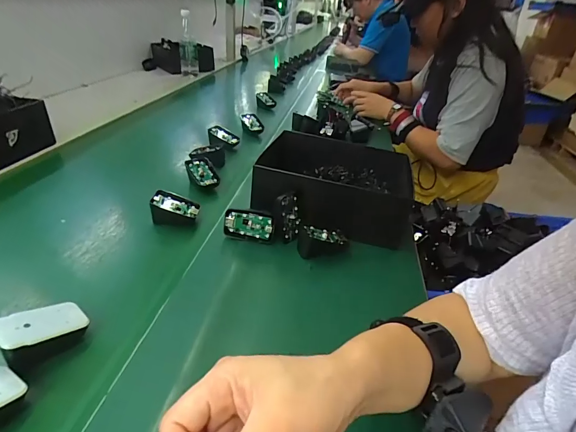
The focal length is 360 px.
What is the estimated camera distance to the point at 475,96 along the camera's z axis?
80.8 centimetres

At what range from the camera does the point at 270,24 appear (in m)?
2.339

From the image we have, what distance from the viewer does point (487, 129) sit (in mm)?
863

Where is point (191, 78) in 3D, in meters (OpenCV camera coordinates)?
(-0.347, -0.496, 1.300)

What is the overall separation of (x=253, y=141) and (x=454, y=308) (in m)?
0.632

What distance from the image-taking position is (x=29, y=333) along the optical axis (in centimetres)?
30.9

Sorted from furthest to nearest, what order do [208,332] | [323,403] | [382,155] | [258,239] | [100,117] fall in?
[100,117], [382,155], [258,239], [208,332], [323,403]

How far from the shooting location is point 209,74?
1393 mm

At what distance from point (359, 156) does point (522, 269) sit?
15.28 inches

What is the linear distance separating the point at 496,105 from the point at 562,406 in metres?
0.767

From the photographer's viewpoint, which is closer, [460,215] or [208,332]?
[208,332]

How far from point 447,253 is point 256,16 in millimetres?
2002

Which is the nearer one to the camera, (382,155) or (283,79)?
(382,155)

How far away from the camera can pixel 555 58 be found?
2.217 m

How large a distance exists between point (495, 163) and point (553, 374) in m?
0.883

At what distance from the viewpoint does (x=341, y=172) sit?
646 mm

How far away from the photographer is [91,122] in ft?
3.380

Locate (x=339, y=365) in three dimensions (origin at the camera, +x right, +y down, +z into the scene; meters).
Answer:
(0.031, 0.091, 0.218)

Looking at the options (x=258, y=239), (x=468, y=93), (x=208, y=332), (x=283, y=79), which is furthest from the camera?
(x=283, y=79)

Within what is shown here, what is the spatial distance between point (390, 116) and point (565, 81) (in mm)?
1758

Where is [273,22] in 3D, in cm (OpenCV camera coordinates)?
(-9.5, -128.2, 237.8)

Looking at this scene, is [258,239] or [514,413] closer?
[514,413]

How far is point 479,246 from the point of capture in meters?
0.774
